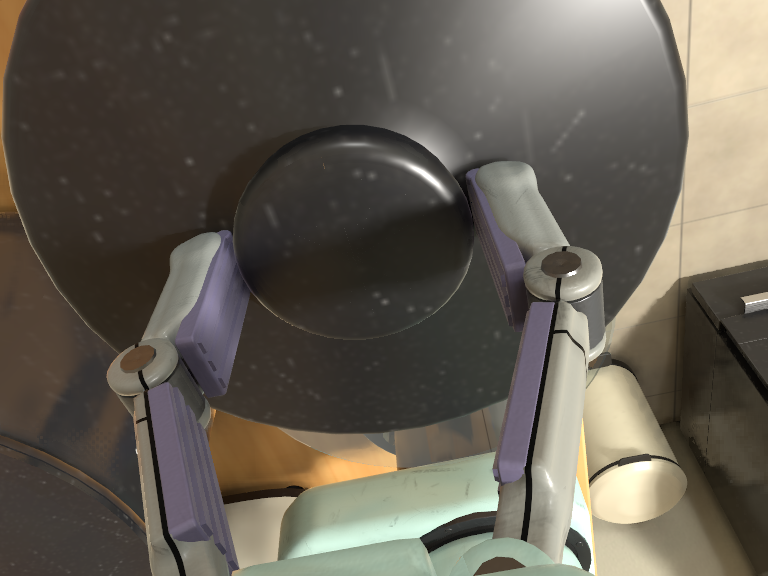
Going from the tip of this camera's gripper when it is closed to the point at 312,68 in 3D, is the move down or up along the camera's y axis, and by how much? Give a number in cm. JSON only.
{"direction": "up", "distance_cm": 3.6}

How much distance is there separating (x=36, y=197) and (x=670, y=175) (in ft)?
0.445

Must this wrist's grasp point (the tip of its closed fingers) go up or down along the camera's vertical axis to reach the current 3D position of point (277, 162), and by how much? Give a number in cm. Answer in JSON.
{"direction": "up", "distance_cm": 1.9}

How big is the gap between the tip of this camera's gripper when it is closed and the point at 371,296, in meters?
0.011

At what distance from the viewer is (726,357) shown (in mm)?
1463

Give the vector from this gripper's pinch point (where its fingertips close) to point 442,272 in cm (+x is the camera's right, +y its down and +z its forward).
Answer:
(1.8, 0.2, 0.5)

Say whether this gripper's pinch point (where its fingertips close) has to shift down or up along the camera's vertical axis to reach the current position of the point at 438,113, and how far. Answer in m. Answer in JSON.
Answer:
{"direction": "up", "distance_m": 0.029}

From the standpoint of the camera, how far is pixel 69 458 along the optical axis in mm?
298

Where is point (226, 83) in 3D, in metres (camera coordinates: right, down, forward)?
(-0.030, -0.039, 0.121)

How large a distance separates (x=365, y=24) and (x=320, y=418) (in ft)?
0.350

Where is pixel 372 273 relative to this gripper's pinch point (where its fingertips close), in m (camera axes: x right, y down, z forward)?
(0.003, 0.002, 0.004)

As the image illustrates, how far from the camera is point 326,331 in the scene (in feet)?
0.468

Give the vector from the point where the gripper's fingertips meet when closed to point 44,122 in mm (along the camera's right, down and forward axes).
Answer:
(-61, -27, -4)

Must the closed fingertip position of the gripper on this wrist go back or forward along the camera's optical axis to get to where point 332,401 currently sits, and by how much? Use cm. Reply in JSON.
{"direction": "forward", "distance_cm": 4.6}

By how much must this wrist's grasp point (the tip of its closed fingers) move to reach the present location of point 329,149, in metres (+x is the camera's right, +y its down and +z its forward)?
(-0.004, -0.020, -0.012)

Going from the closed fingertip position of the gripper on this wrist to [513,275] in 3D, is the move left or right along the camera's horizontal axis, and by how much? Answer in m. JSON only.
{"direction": "right", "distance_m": 0.027}

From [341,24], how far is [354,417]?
10.6 centimetres

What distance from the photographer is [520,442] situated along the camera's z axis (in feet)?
0.251

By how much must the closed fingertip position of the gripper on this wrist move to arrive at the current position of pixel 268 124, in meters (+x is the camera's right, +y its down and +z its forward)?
(-0.017, -0.027, -0.004)

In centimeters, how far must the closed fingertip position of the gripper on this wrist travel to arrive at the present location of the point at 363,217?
1.0
